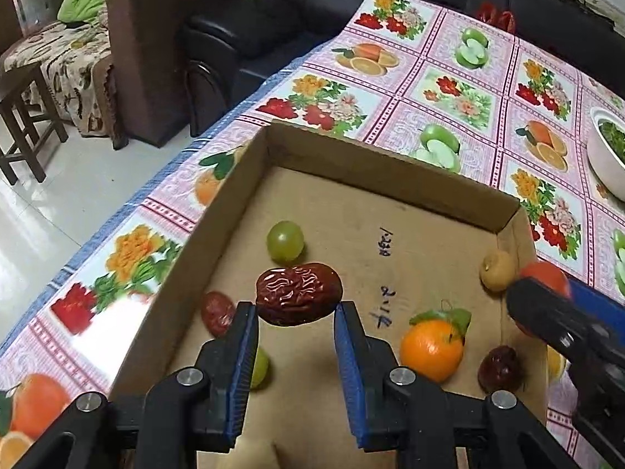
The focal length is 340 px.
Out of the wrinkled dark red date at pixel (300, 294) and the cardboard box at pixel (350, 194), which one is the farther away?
The cardboard box
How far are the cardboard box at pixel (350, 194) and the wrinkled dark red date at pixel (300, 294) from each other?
6 inches
